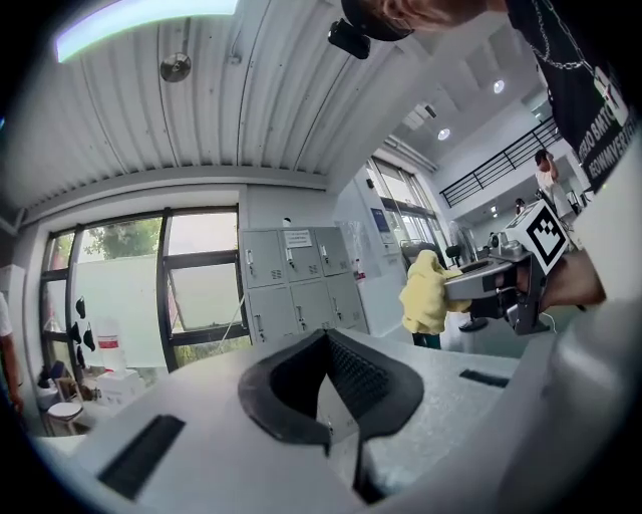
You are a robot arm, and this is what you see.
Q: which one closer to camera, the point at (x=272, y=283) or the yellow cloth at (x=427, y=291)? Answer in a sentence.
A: Comparing the point at (x=272, y=283) with the yellow cloth at (x=427, y=291), the nearer to the camera is the yellow cloth at (x=427, y=291).
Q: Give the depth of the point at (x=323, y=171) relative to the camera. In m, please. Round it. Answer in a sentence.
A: In camera coordinates, the point at (x=323, y=171) has a depth of 2.13 m.
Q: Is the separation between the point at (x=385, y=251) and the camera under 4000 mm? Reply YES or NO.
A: YES
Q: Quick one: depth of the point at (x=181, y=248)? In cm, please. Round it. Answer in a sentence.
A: The range from the camera to the point at (x=181, y=248) is 143 cm.
